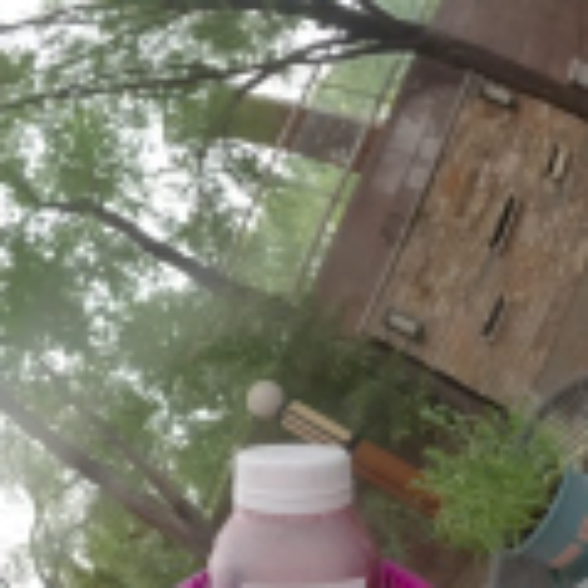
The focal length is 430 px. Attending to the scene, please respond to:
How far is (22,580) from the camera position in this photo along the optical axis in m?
2.645

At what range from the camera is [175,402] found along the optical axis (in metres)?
3.249

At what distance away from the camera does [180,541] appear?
2879 mm

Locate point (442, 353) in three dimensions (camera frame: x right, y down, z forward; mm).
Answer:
(1096, 403, 3048)

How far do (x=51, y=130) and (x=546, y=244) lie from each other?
4281 millimetres

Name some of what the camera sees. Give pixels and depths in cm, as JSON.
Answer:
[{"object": "trees", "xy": [106, 140], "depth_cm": 355.1}, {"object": "wooden building", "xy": [516, 200], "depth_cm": 307.5}]

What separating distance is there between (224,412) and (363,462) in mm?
1213

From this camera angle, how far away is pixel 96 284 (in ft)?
11.275

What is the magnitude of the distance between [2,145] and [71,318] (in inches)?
73.19

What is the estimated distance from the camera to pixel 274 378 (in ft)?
10.256

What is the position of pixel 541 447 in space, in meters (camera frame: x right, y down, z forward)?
(0.337, 0.188, 0.487)

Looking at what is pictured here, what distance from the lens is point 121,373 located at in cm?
335.2

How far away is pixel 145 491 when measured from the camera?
3.107m

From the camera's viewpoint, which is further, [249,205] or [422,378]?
[249,205]

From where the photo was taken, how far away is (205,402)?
3.196 metres

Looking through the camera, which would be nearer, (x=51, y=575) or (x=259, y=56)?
(x=51, y=575)

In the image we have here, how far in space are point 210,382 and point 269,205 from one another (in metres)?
1.535
